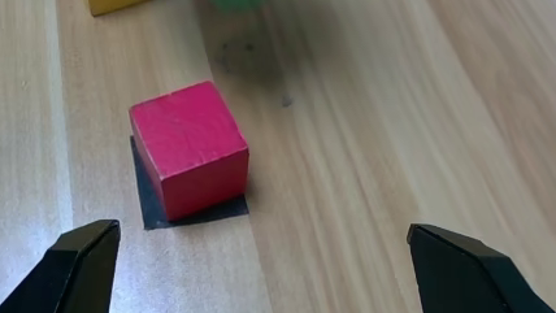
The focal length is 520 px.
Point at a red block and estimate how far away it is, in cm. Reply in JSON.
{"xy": [192, 147], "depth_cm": 21.6}
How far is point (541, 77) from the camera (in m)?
0.274
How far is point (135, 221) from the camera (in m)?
0.238
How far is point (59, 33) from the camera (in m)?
0.297
